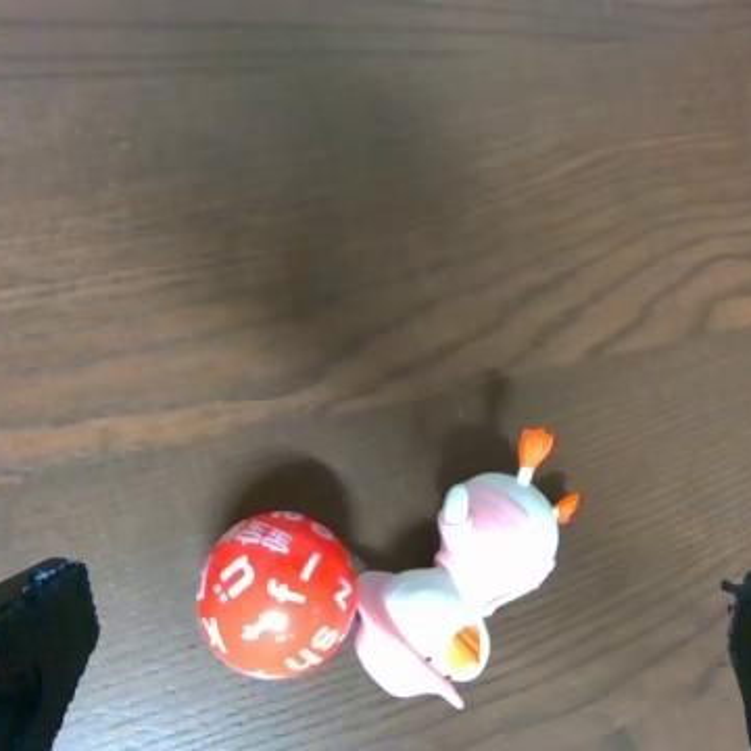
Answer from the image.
With the camera looking straight north, which compass direction, east or west, leads from the red ball toward the pink toy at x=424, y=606? Format: JSON
=> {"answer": "east"}
Looking through the camera, which side of the pink toy does the red ball sit on, right or left? Format: JSON
=> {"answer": "left"}
